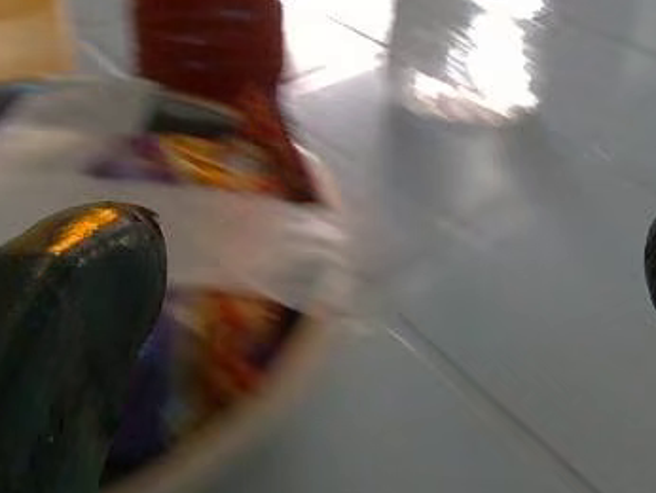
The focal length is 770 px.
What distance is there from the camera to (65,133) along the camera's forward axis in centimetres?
18.3

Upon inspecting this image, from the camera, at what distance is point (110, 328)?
0.082m

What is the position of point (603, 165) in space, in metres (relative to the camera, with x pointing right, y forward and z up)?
(0.099, 0.272, 0.029)

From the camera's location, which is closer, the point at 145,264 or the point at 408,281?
the point at 145,264

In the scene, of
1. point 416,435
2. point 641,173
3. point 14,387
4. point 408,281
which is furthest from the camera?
point 641,173

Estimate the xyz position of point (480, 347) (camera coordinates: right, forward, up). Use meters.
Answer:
(0.037, 0.191, -0.025)

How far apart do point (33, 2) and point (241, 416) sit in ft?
0.705

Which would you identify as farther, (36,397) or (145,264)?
(145,264)

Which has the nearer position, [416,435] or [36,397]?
[36,397]

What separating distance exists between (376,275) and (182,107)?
0.233 ft

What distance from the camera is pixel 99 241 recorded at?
82mm

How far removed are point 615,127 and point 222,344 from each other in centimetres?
20.9

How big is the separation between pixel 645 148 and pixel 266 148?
0.512ft

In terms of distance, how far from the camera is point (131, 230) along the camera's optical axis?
90 mm

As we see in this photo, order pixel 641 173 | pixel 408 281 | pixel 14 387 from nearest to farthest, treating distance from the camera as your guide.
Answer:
1. pixel 14 387
2. pixel 408 281
3. pixel 641 173

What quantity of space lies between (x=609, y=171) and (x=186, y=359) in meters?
0.183

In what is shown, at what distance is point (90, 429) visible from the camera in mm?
78

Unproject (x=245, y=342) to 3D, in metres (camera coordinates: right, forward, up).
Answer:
(-0.016, 0.148, -0.018)

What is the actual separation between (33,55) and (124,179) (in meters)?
0.156

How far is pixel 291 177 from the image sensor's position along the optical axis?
0.193 meters

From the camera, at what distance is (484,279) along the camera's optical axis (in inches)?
8.45

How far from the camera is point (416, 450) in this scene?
16.4 centimetres

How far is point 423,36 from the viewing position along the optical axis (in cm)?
35.1
